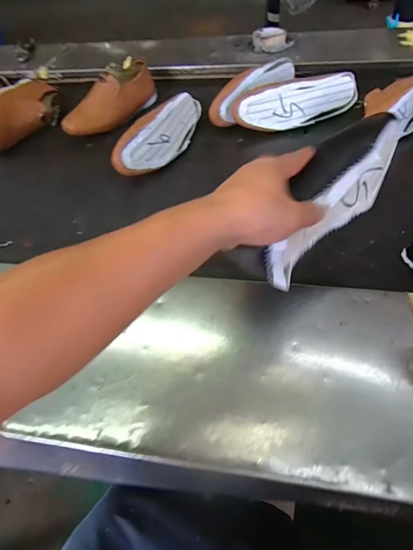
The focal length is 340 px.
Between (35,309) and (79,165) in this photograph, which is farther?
(79,165)

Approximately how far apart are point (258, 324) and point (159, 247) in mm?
197

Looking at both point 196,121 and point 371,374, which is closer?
point 371,374

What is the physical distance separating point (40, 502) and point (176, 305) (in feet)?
2.762

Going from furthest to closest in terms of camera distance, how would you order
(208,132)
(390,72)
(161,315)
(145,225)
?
(390,72) > (208,132) > (161,315) > (145,225)

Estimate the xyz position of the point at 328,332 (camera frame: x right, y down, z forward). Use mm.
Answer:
(141, 66, 395)

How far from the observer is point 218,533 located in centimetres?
43.9

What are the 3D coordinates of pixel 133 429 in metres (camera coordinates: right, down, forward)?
(-0.075, 0.159, 0.354)

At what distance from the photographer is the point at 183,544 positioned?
442 millimetres

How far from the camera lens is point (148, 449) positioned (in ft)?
1.114

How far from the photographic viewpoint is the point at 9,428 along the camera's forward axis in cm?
35.7

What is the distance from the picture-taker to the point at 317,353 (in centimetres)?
37.9

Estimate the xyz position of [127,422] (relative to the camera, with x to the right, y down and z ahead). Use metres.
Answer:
(-0.083, 0.154, 0.361)

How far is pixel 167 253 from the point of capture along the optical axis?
0.259 meters

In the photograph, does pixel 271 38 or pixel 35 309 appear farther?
pixel 271 38

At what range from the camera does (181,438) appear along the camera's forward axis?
0.343 meters

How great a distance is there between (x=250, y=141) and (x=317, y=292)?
1.456 feet

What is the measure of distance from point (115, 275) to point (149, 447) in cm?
19.9

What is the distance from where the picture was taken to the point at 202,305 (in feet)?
1.415

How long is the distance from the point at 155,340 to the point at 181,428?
105mm

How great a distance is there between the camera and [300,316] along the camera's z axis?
40.9cm

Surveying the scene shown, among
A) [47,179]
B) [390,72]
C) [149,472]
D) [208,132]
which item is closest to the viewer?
[149,472]

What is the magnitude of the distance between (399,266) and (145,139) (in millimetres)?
487
